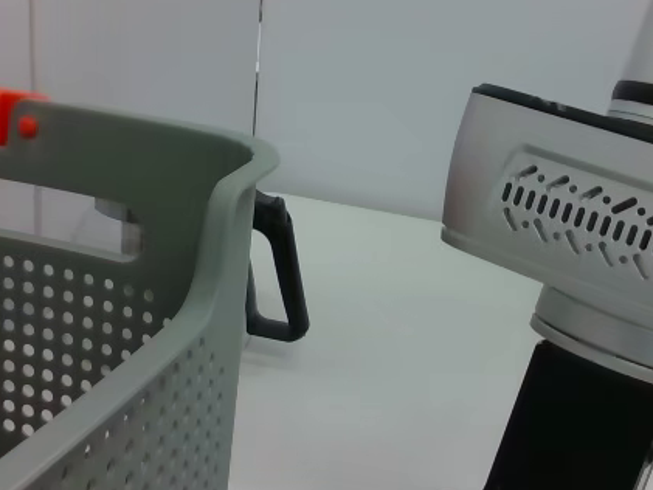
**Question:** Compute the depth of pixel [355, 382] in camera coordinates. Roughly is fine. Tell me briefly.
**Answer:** Pixel [355, 382] is at a depth of 59cm.

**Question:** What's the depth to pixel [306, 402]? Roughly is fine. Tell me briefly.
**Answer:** The range from the camera to pixel [306, 402] is 56cm.

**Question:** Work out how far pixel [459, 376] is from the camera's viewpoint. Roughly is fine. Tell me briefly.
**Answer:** Pixel [459, 376] sits 61cm from the camera.

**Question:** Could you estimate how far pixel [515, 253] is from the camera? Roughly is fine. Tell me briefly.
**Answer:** The range from the camera to pixel [515, 253] is 26cm.

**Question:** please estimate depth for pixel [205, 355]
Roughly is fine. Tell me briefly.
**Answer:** In this image, the depth of pixel [205, 355] is roughly 31cm.

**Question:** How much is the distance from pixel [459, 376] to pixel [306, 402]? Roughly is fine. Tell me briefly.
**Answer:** The estimated distance from pixel [306, 402] to pixel [459, 376] is 11cm.

